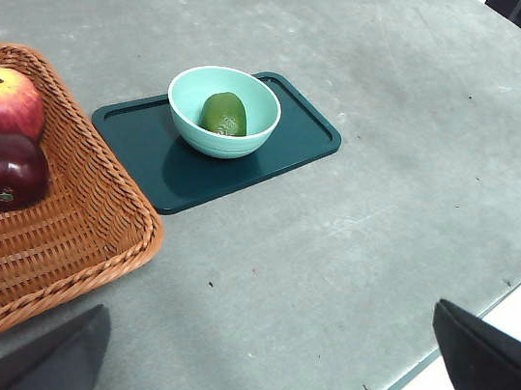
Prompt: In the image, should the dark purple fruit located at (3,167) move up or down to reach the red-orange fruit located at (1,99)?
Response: up

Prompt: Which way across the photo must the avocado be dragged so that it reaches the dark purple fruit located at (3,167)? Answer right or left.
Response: left

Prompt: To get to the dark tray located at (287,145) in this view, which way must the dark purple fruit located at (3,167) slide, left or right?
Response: right

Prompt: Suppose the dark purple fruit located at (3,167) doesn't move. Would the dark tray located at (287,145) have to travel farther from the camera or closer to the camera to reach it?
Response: closer

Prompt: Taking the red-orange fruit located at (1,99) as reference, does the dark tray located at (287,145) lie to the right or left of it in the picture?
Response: right

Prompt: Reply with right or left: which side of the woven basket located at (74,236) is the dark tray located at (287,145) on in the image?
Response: right

